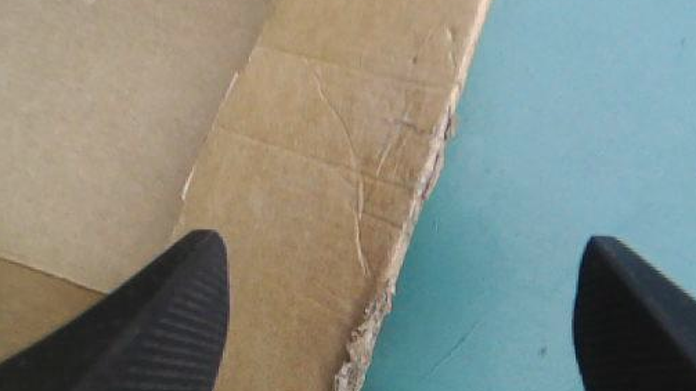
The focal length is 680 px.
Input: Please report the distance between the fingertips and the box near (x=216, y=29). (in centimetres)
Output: 24.5 cm
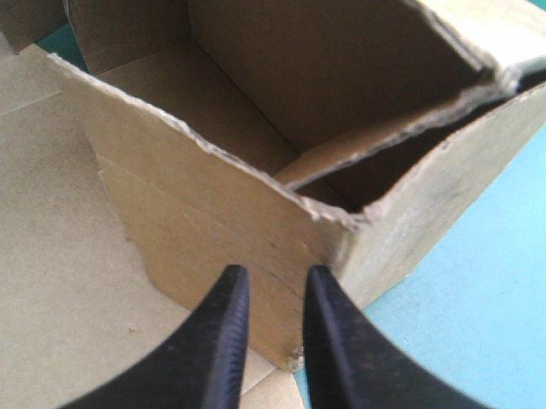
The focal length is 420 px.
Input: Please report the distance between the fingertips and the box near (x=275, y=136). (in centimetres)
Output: 21.6 cm
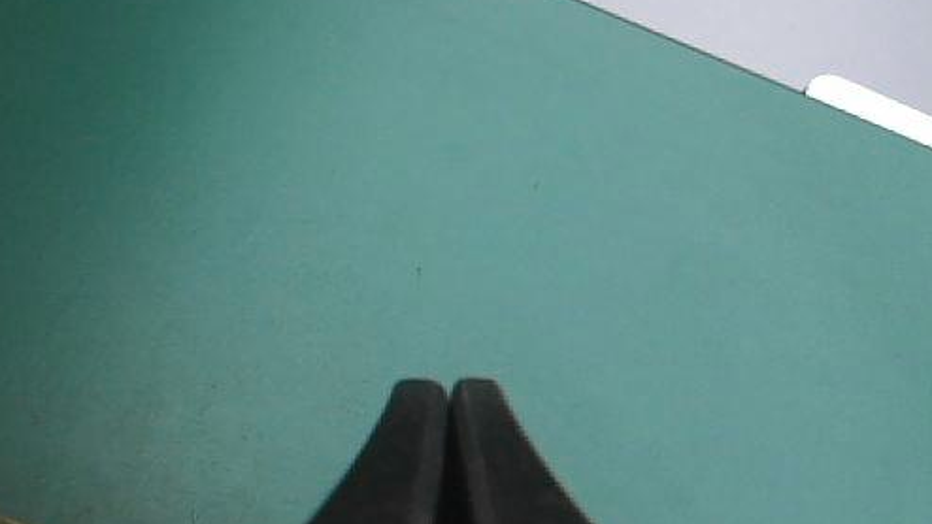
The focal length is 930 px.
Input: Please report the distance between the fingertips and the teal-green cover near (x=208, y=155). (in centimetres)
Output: 39.9 cm
